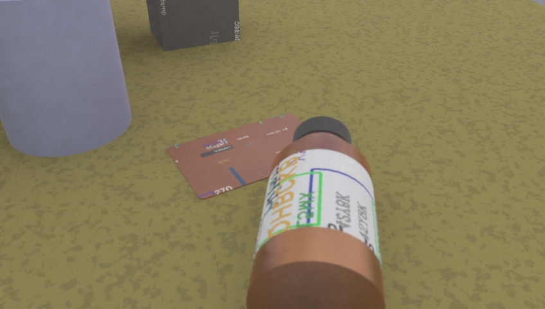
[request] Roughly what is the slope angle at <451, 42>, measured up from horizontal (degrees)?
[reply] 0
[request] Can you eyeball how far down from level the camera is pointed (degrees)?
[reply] 35
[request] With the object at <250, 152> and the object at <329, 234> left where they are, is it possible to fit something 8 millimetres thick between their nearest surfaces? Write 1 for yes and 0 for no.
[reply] 1
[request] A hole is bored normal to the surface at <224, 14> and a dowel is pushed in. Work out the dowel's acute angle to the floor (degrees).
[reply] 0
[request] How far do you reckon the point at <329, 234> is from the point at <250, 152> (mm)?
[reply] 125
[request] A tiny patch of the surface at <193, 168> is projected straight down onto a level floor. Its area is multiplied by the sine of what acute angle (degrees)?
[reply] 90
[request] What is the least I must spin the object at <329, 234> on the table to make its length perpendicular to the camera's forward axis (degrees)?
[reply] 84
